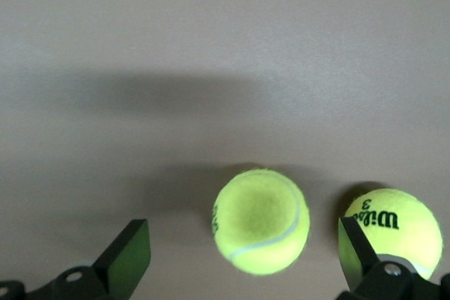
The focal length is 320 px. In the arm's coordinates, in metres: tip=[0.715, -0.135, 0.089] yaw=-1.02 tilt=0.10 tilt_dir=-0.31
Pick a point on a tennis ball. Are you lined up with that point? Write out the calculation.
Tennis ball: at (260, 221)
Going straight down, the gripper lands at: (243, 198)
Error right in the image ≈ 0.010 m
Error up in the image ≈ -0.012 m
Image right, in the arm's axes = (cos(yaw), sin(yaw)) = (cos(-1.02), sin(-1.02)) = (0.523, -0.852)
Image up, in the arm's axes = (-sin(yaw), cos(yaw)) = (0.852, 0.523)
Move = error right * image right + error up * image up = 0.010 * (0.523, -0.852) + (-0.012) * (0.852, 0.523) = (-0.005, -0.015) m
Target = tip + move = (0.715, -0.135) + (-0.005, -0.015) = (0.710, -0.150) m
Distance to move = sqrt((-0.005)^2 + (-0.015)^2) = 0.016 m
Lined up (within 0.02 m)? 0.016 < 0.02, so yes
